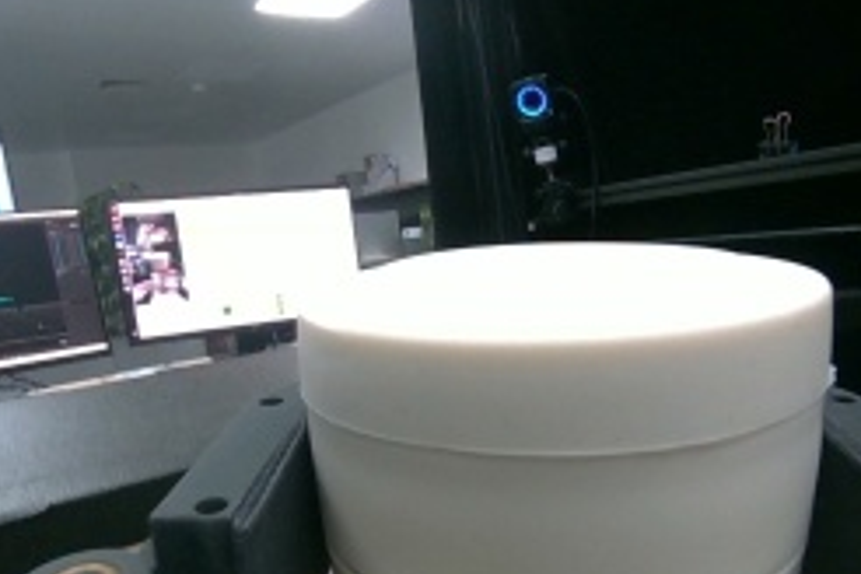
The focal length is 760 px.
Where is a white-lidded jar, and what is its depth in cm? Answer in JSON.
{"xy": [565, 390], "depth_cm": 5.9}
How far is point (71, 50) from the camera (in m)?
4.236
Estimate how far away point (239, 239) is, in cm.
177.0
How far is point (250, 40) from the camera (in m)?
4.371
